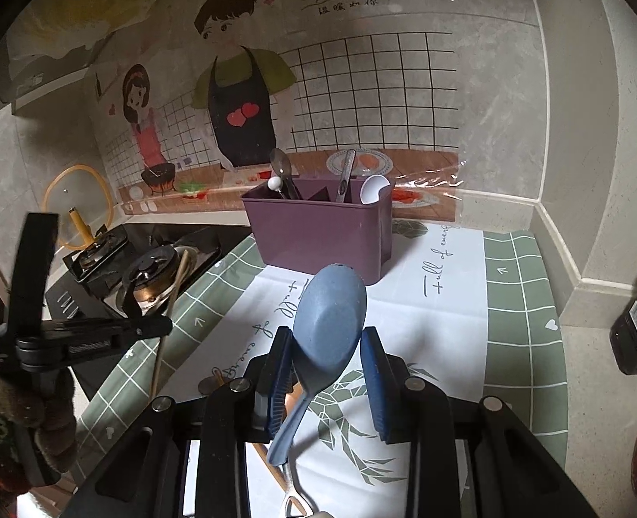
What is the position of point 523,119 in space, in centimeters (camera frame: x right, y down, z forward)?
(29.5, -20.8, 25.9)

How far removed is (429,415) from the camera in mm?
59

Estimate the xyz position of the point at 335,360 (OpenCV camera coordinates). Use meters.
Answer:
(0.007, 0.044, 0.109)

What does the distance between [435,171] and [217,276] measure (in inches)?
14.45

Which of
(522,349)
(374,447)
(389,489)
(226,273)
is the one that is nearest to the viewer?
(389,489)

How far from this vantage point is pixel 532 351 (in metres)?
0.182

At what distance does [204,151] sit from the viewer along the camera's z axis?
54.9cm

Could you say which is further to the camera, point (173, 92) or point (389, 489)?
point (173, 92)

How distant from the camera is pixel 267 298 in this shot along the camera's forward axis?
329mm

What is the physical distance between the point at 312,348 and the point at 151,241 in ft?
1.558

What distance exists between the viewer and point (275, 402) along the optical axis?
74 millimetres

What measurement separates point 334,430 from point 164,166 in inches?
30.05

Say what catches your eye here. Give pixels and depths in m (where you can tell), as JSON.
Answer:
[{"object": "chopstick", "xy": [170, 306], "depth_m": 0.320}, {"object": "purple holder", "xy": [319, 236], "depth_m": 0.306}, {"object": "blue rice spoon", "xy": [327, 319], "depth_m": 0.114}, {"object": "glass lid", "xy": [76, 201]}, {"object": "metal utensil", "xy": [346, 174], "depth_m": 0.332}, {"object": "white spoon", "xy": [373, 187], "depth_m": 0.301}]

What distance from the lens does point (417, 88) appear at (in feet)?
1.024

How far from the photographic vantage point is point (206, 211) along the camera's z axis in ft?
2.094

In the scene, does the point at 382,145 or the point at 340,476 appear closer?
the point at 340,476

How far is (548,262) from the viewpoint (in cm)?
24.9

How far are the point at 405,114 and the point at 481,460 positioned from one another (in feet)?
1.363
